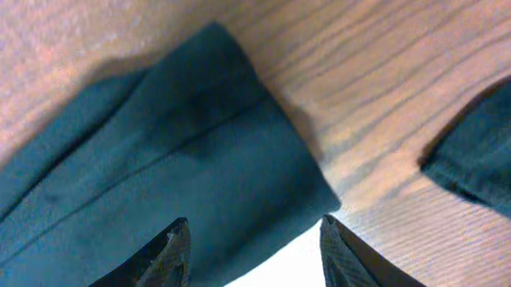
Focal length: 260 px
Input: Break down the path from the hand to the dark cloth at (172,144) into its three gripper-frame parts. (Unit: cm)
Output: left: 4.4 / up: 1.1 / forward: 5.6
